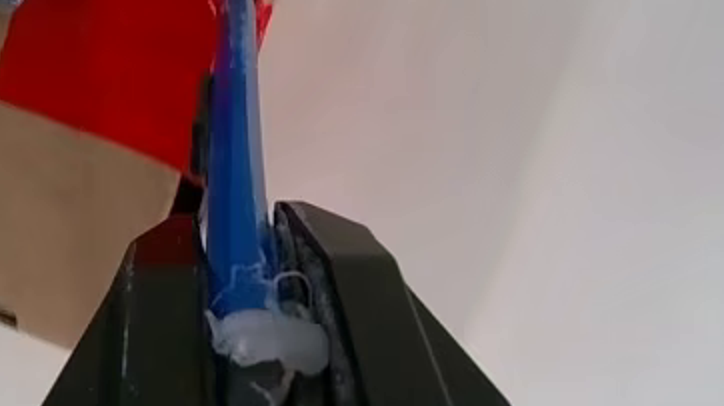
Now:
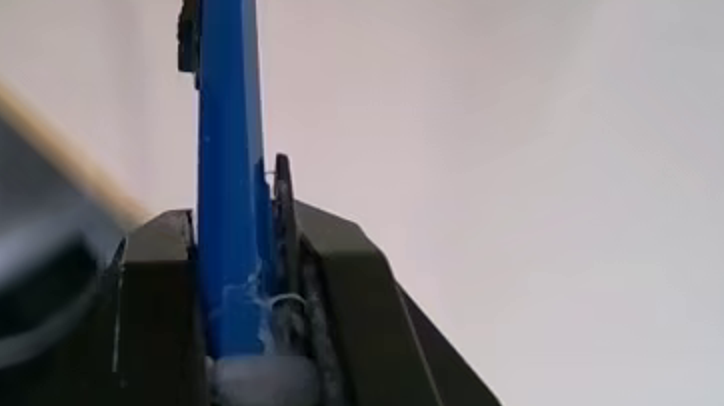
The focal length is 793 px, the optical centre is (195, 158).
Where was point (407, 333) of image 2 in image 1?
on the gripper
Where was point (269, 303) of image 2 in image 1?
on the gripper
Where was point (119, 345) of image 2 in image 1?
on the gripper
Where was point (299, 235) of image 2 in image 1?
on the gripper
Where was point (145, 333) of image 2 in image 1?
on the gripper
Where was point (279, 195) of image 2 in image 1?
on the gripper
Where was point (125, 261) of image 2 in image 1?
on the gripper
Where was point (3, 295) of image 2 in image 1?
out of view
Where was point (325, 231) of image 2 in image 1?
on the gripper
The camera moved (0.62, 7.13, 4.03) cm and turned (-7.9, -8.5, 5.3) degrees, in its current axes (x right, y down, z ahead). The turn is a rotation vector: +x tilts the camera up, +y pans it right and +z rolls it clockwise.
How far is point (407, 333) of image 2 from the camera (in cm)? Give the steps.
In image 1: it moves with the camera, so can't triangulate
Estimated depth ≈ 6.9 cm
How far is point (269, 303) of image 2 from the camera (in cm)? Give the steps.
In image 1: it moves with the camera, so can't triangulate
Estimated depth ≈ 7.3 cm
